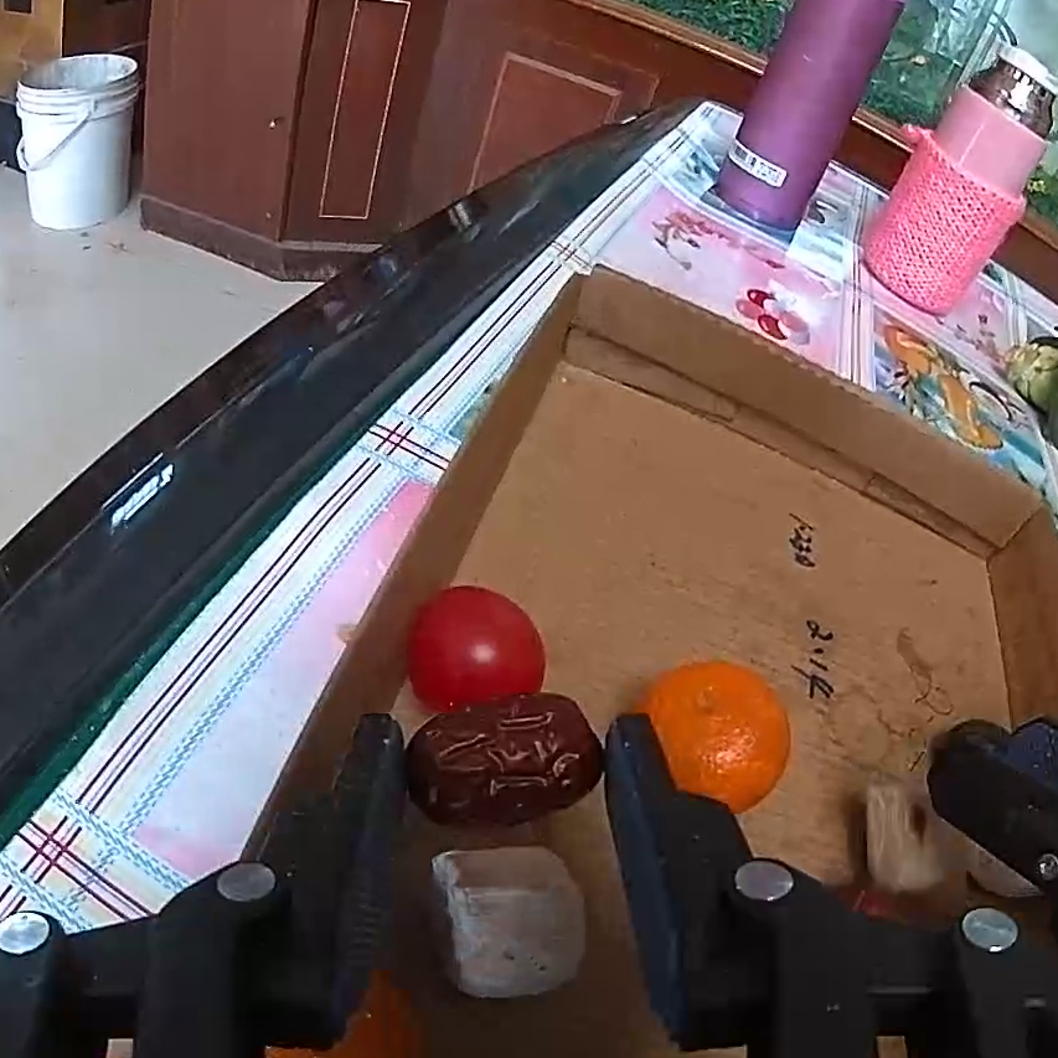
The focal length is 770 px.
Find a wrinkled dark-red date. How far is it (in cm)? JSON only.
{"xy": [506, 760], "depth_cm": 11.1}
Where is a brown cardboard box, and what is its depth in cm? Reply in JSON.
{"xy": [679, 491], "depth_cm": 23.9}
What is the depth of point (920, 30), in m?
0.96
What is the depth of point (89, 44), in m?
1.40
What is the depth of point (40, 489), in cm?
104.9
